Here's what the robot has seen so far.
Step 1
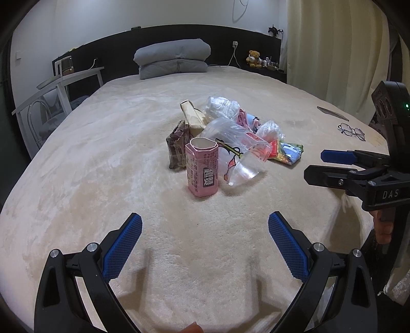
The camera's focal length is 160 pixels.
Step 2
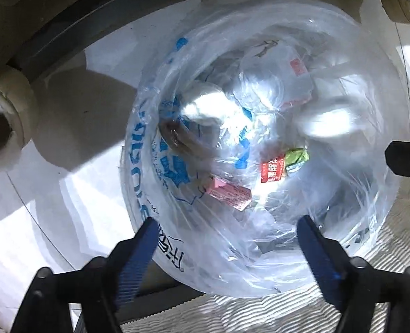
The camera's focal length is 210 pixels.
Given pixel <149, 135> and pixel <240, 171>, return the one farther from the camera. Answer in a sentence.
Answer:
I'd go with pixel <240, 171>.
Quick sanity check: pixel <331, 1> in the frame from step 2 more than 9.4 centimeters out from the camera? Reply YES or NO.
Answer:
YES.
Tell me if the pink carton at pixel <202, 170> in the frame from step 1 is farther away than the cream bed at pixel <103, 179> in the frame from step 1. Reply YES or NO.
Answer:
NO.
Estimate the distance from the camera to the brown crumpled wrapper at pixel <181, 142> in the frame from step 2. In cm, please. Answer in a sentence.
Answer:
The depth is 24.3 centimeters.
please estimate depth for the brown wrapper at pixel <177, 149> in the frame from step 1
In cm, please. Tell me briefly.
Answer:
20.7 centimeters, roughly.
